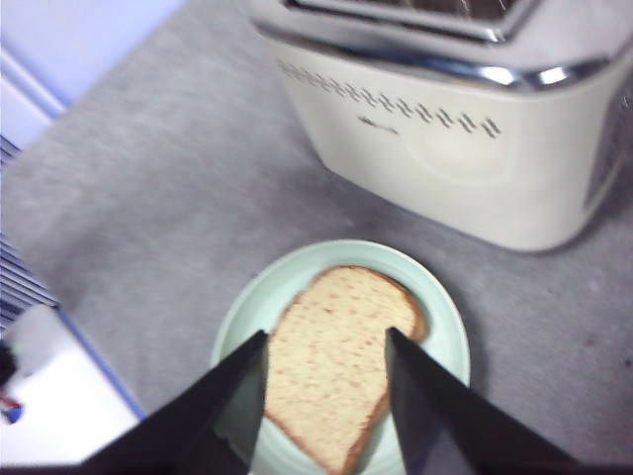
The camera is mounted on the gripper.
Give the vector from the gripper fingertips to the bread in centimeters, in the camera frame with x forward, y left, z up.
20.7, -0.1, -8.6

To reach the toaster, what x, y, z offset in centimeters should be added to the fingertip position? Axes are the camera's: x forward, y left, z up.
11.4, -8.3, 9.4

